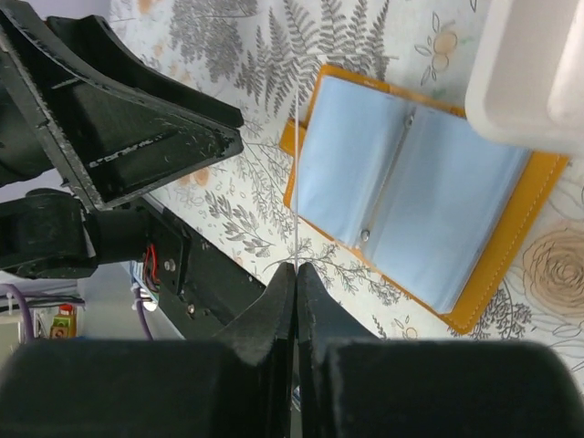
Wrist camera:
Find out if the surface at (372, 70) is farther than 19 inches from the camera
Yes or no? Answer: no
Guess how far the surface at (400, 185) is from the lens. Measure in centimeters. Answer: It's 21.6 centimeters away.
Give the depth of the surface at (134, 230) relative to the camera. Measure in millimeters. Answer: 457 millimeters, roughly.
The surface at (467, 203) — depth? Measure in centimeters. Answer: Looks like 18.7 centimeters.
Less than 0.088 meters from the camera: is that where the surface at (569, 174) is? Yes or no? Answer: no
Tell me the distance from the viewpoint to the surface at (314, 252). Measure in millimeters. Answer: It's roughly 285 millimeters from the lens.
